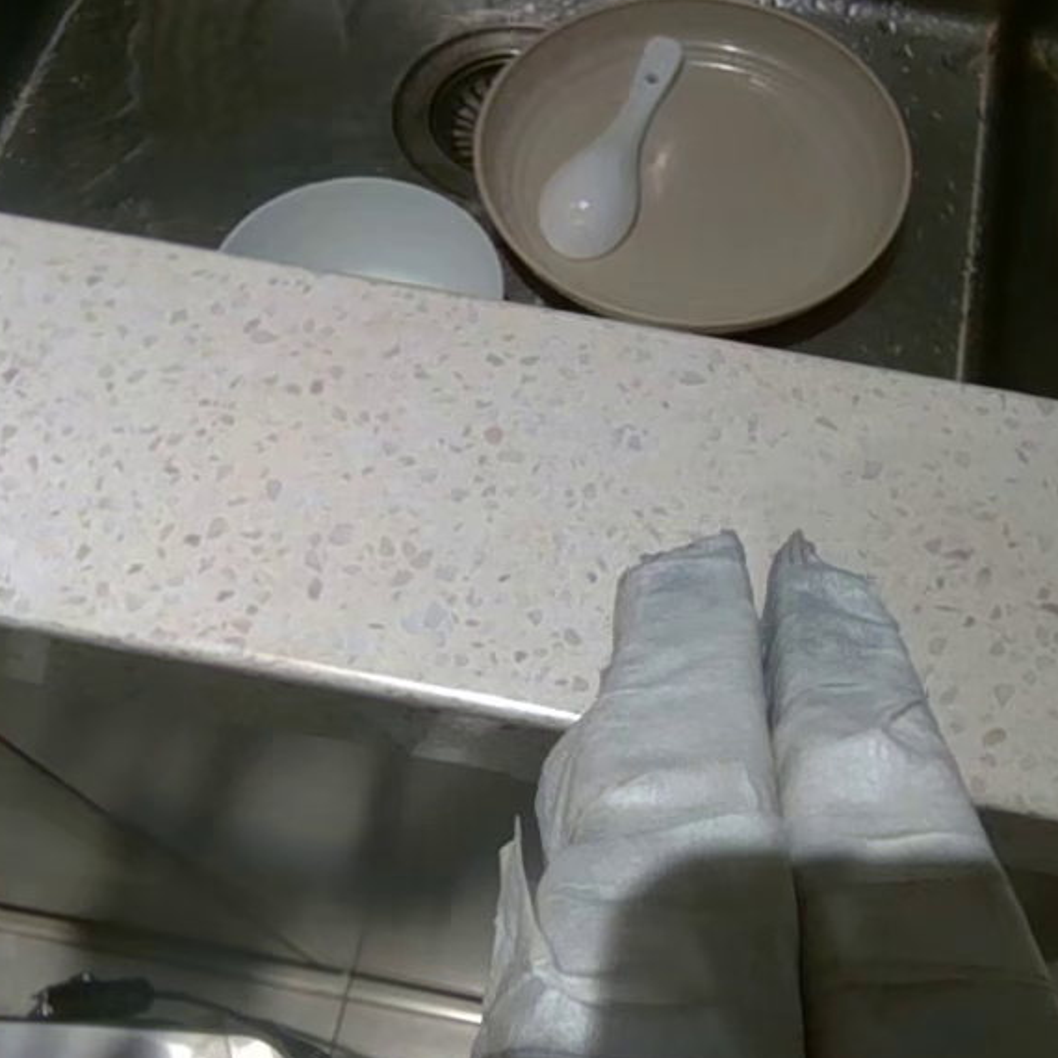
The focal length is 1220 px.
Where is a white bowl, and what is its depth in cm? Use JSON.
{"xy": [361, 223], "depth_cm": 53.4}
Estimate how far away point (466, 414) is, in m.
0.28
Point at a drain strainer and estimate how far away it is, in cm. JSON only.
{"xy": [435, 108], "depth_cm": 61.1}
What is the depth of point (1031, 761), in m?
0.25
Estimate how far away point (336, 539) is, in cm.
26.6
